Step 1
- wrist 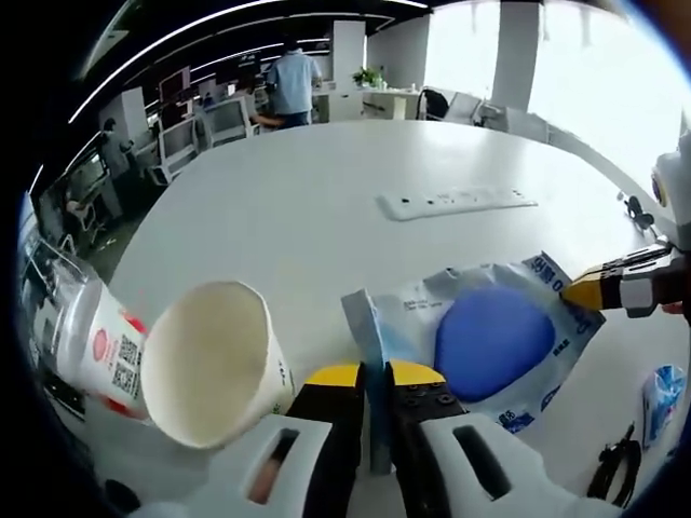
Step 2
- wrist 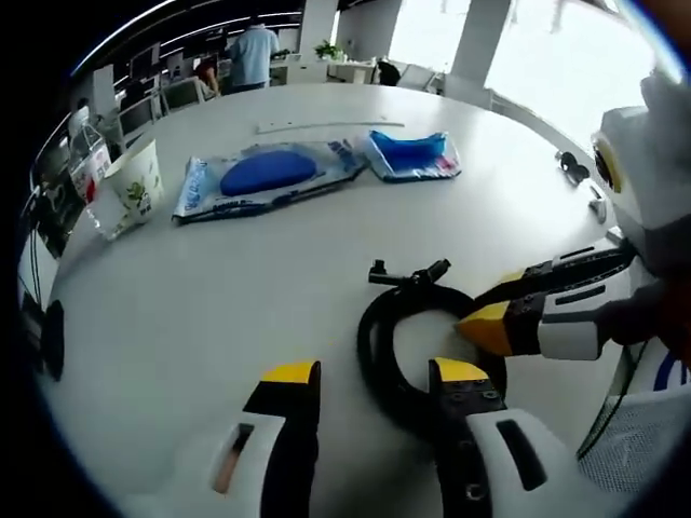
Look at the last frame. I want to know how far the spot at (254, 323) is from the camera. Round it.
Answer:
5 inches
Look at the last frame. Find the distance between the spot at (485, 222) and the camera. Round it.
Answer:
9 inches
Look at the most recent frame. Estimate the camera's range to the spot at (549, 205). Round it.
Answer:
13 inches
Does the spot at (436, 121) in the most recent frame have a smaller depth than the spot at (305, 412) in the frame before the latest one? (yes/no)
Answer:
no
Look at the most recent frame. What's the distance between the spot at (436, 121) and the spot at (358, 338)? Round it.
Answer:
23 inches
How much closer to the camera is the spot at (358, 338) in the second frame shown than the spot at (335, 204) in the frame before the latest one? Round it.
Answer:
6 inches
